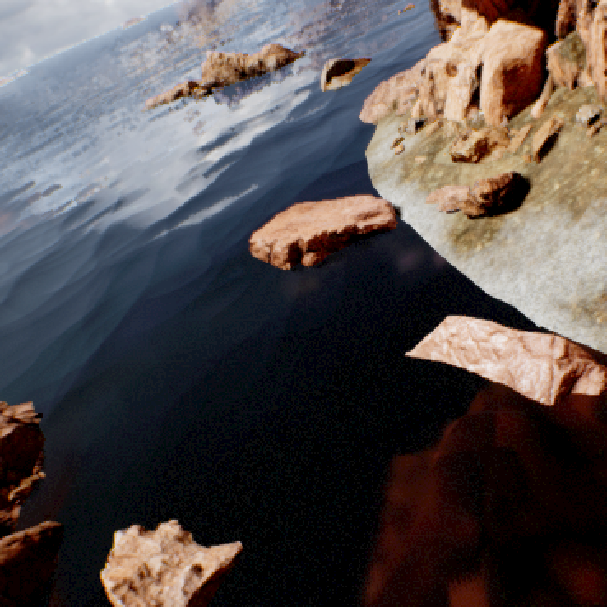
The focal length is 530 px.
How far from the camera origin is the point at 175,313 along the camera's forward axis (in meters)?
17.5

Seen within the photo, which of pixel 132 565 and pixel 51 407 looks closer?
pixel 132 565

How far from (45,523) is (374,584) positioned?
7653mm

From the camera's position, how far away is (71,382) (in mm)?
16590

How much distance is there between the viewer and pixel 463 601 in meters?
7.16

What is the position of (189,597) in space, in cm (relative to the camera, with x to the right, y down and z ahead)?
(-180, 478, 870)

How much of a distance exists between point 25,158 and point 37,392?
47.2m

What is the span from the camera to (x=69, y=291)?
888 inches

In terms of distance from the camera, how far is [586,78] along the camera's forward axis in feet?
42.5

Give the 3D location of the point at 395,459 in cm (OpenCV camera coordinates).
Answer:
(172, 287, 948)

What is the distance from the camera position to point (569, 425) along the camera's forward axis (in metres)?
8.53

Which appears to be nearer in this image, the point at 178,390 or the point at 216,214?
the point at 178,390

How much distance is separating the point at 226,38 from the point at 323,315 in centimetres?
7719

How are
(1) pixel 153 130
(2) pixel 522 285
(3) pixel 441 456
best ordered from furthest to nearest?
(1) pixel 153 130 > (2) pixel 522 285 > (3) pixel 441 456

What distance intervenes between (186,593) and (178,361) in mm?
7274

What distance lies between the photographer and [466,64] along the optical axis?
17.2 meters

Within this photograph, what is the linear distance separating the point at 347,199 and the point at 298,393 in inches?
364

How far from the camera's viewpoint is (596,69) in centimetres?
1188

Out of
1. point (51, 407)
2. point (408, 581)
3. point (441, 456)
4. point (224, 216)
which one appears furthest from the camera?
point (224, 216)

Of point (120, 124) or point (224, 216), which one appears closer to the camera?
point (224, 216)

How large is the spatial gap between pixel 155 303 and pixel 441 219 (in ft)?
32.9

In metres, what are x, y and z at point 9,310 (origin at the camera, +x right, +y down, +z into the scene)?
(-12.19, 0.30, 23.59)

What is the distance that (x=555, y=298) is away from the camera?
10594 millimetres
